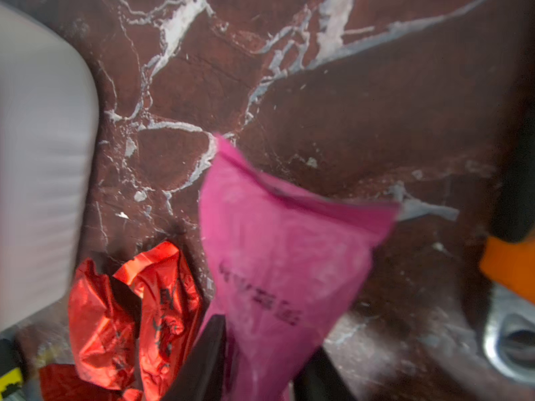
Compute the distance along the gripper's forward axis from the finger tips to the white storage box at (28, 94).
Approx. 7.4 centimetres

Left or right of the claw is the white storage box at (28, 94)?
Left

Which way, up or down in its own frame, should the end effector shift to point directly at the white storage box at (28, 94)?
Up

